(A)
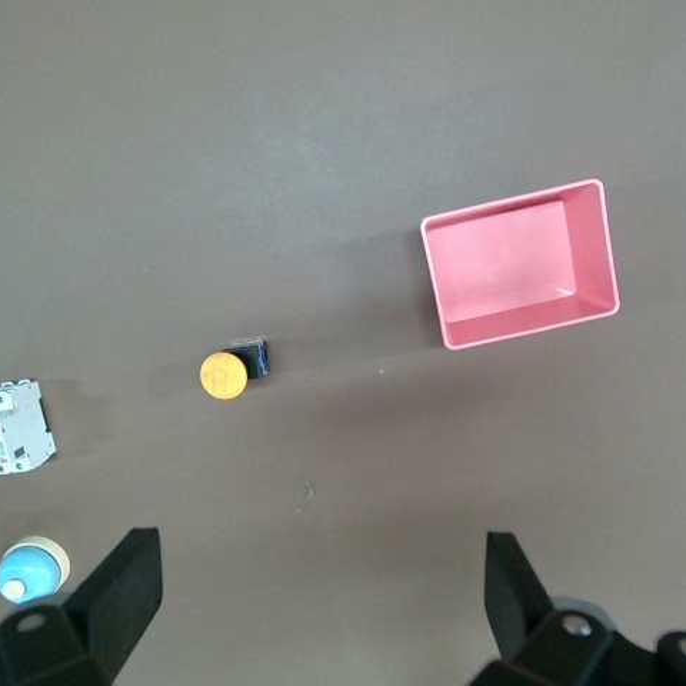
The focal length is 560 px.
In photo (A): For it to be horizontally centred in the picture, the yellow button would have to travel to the right.
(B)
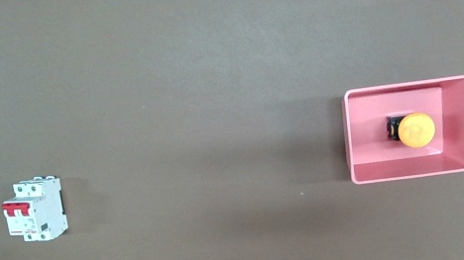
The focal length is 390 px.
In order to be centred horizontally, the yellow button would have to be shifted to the left.
